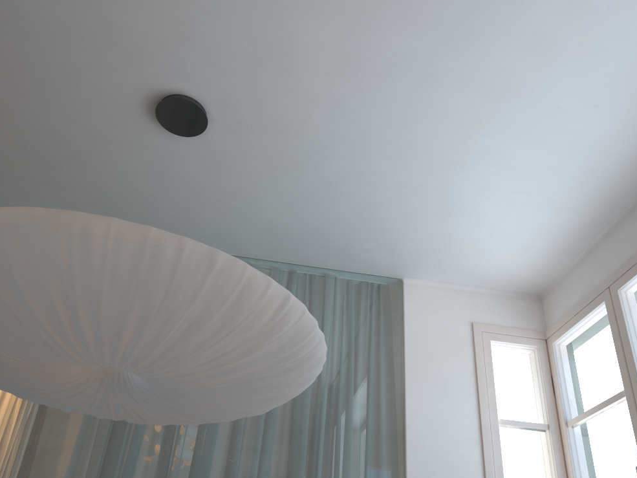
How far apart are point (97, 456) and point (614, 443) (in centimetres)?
2820

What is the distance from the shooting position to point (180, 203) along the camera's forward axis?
3254 mm

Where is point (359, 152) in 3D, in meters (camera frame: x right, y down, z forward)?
(0.20, -0.42, 2.84)

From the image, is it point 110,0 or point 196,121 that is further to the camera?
point 196,121

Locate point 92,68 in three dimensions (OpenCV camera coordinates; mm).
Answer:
(-977, -731, 2530)

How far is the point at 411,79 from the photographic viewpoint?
2.46 metres

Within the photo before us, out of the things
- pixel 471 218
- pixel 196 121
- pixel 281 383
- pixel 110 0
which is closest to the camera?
pixel 281 383

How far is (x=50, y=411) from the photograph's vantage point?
294 cm

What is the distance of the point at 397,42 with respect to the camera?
7.62ft

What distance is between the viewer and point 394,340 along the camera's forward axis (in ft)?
11.4

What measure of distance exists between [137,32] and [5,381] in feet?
4.69

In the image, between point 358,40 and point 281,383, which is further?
point 358,40

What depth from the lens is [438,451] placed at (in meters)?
3.13

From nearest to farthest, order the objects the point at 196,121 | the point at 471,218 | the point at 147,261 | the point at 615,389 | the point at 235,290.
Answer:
the point at 147,261 → the point at 235,290 → the point at 196,121 → the point at 471,218 → the point at 615,389

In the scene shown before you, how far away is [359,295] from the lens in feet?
11.9

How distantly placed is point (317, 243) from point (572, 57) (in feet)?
5.61

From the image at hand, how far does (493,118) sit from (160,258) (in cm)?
175

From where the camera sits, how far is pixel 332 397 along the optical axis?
10.5 feet

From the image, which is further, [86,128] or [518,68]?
[86,128]

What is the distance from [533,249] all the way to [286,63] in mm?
1875

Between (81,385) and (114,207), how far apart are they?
1557mm

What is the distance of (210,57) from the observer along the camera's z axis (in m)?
2.44

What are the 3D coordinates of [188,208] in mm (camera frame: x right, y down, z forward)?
(-742, -172, 3288)
